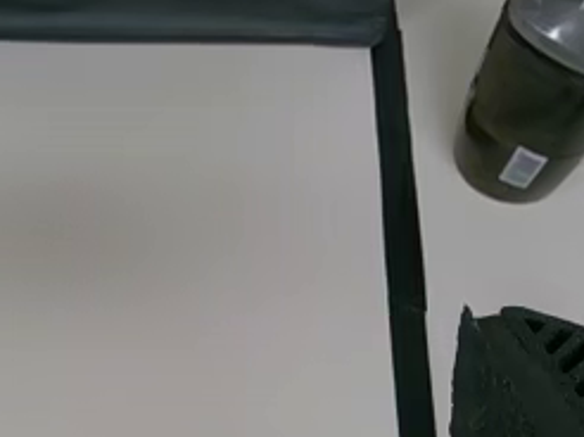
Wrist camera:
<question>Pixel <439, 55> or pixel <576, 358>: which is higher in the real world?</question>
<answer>pixel <576, 358></answer>
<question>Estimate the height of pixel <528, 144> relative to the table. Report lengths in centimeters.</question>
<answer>around 6.1 cm</answer>
